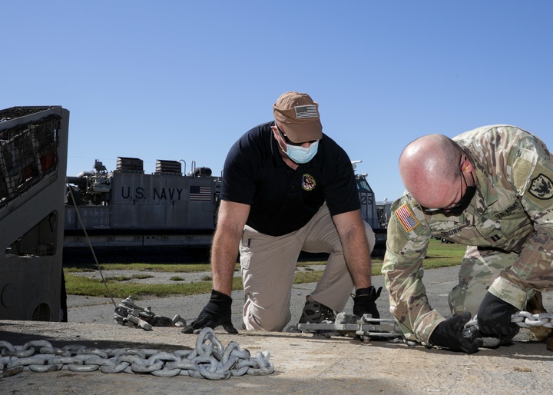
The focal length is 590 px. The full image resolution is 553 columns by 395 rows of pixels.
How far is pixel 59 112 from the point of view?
477 centimetres

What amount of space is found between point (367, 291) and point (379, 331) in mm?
420

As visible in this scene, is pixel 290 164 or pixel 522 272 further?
pixel 290 164

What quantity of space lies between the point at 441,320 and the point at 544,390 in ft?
2.52

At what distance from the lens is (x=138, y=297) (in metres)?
7.70

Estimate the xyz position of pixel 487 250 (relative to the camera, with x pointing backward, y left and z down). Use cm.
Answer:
(-362, -130, 32)

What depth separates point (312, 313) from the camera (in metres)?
3.96

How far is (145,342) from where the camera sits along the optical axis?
3004 millimetres

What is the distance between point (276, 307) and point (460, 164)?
192 centimetres

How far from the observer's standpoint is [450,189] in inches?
101

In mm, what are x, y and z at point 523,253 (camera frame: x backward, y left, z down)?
(-2618, -1105, 252)

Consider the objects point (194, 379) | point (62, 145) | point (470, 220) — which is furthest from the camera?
point (62, 145)

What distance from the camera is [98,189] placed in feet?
56.3

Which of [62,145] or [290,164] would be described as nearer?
[290,164]

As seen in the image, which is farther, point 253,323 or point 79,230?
point 79,230

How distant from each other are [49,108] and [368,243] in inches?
107

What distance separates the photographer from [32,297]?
4.62 meters

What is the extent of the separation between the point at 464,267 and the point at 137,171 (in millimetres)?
14940

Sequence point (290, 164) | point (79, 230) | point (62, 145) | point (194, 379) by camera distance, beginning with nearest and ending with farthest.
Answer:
point (194, 379) < point (290, 164) < point (62, 145) < point (79, 230)

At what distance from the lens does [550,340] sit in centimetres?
289

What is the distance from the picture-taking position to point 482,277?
346 centimetres

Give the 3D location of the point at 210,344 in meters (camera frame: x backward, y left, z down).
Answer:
(-2.45, 0.27, 0.60)

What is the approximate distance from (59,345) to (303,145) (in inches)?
65.6
